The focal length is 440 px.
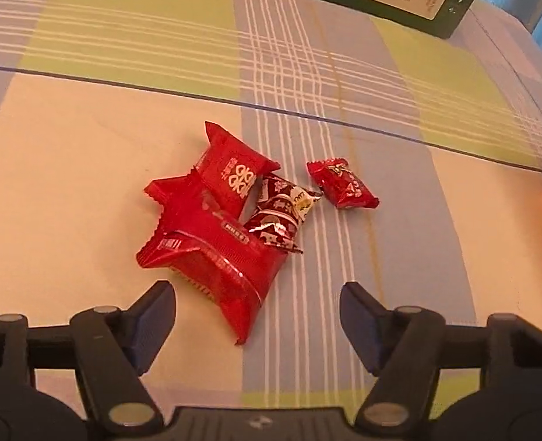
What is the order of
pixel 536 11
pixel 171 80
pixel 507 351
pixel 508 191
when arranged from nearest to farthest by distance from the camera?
pixel 507 351 < pixel 171 80 < pixel 508 191 < pixel 536 11

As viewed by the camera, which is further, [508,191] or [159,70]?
[508,191]

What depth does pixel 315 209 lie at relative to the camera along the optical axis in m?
0.244

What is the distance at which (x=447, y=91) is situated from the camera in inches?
14.47

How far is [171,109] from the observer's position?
9.73 inches

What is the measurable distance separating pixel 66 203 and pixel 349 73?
0.764ft

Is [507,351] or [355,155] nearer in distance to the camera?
[507,351]

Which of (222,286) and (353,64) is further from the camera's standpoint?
(353,64)

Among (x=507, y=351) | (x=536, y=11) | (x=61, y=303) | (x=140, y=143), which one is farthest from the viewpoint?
(x=536, y=11)

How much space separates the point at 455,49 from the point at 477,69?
34mm

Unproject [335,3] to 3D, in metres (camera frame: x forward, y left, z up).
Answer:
(0.386, -0.065, 0.211)

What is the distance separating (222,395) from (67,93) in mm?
186

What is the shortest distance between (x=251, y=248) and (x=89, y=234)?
0.077 meters

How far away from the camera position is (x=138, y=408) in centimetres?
6.4

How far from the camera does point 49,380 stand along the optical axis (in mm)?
150

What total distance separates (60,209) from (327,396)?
153mm

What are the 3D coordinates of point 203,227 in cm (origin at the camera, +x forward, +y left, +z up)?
(17.7, 2.7, -0.3)

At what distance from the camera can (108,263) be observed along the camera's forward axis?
0.617 feet

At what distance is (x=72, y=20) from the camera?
260 mm

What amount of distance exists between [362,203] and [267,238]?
6.3 cm

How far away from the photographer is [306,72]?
306 millimetres

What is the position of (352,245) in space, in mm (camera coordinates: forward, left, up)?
(239, -45, -14)

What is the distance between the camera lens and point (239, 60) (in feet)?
0.953
